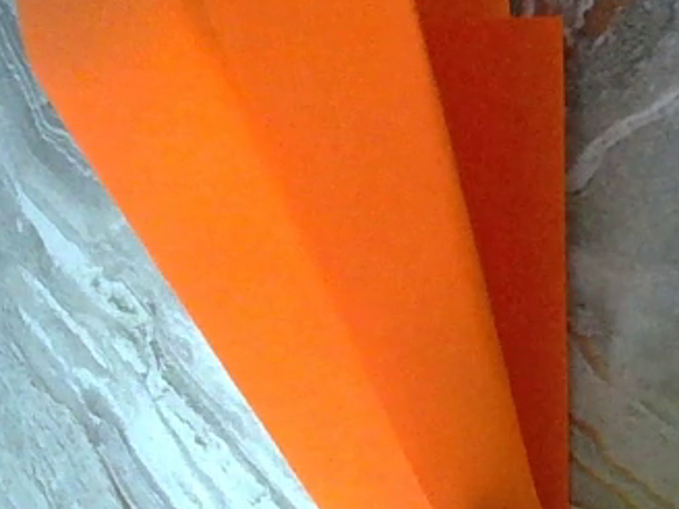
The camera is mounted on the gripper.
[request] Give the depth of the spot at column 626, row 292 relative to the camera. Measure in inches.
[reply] Around 2.9 in.
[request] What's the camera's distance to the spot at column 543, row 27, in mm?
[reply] It's roughly 71 mm from the lens.
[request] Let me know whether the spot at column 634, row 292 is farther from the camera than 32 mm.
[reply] Yes.
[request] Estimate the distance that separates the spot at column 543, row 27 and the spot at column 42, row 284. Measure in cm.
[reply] Looks like 12.1 cm.
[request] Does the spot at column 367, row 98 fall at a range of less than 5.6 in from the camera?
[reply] Yes.
